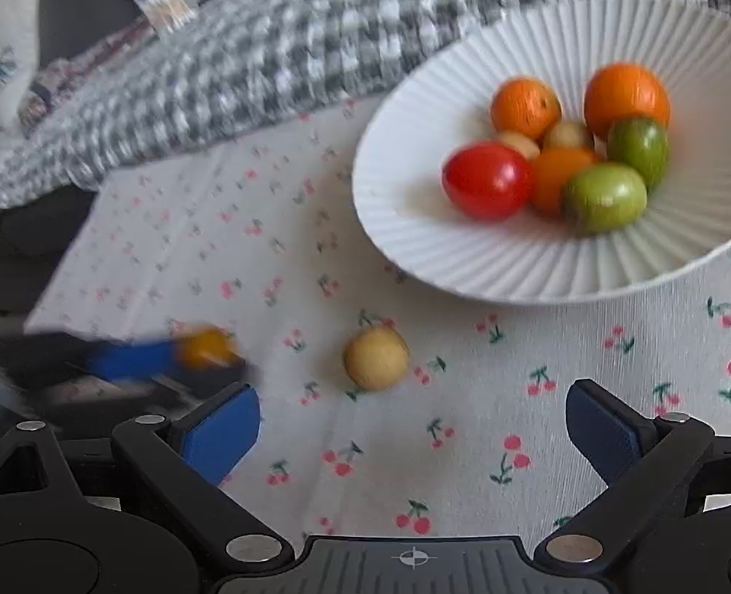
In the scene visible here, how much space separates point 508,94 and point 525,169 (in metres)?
0.06

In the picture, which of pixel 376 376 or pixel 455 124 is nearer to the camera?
pixel 376 376

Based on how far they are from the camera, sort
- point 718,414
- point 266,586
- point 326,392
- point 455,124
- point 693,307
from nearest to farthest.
point 266,586
point 718,414
point 693,307
point 326,392
point 455,124

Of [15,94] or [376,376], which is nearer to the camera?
[376,376]

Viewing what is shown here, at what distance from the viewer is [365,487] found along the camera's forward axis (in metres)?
0.21

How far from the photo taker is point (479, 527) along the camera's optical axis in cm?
18.0

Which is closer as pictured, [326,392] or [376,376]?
[376,376]

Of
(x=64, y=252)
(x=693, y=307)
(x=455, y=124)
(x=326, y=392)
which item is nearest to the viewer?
(x=693, y=307)

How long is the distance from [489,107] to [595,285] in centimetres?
13.1

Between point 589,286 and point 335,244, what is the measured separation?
164 mm

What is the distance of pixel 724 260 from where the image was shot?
0.620 feet

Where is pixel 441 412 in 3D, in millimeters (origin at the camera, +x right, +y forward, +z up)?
(30, 217, -47)

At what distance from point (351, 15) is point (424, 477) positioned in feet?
1.12

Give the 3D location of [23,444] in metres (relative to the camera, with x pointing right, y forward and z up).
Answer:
(-0.059, 0.079, -0.026)

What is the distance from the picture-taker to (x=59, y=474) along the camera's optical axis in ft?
0.23

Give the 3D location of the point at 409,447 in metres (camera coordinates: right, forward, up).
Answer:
(0.017, 0.214, -0.061)

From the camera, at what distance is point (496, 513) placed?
0.590 ft

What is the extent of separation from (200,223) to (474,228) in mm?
241

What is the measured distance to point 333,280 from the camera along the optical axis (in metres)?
0.29

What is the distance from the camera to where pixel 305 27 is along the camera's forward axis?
1.335 ft

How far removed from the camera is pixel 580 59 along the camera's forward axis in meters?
0.27

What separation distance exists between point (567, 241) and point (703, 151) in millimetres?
78

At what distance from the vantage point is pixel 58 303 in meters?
0.45
